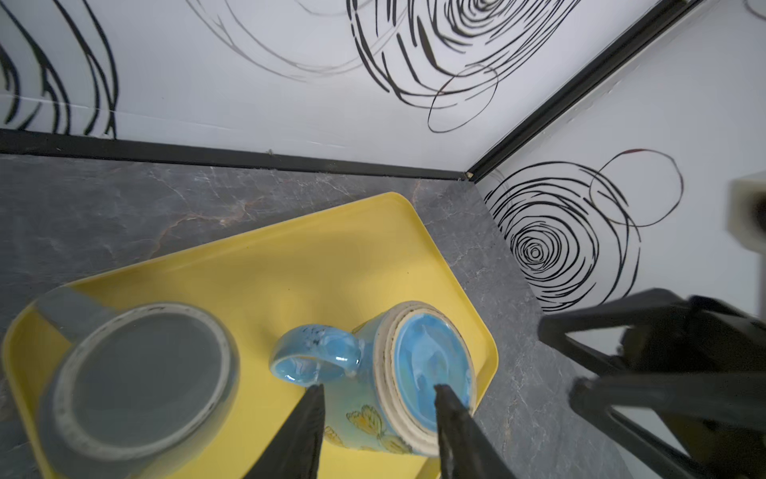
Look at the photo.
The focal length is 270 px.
[request] If the matte grey ceramic mug at (137, 401) were nudged slightly to the right from the camera's view, would the matte grey ceramic mug at (137, 401) and the glossy pale-blue mug at (379, 366) end up further apart or closer together?
[reply] closer together
[request] If a person described the matte grey ceramic mug at (137, 401) as being to the left of the glossy pale-blue mug at (379, 366) here, did they make an error?
[reply] no
[request] If both were the same real size, which would look bigger in the photo: the glossy pale-blue mug at (379, 366) or the matte grey ceramic mug at (137, 401)?
[reply] the matte grey ceramic mug
[request] To make the glossy pale-blue mug at (379, 366) as far from the camera as the matte grey ceramic mug at (137, 401), which way would the glossy pale-blue mug at (379, 366) need to move, toward the camera or away from the camera?
[reply] toward the camera
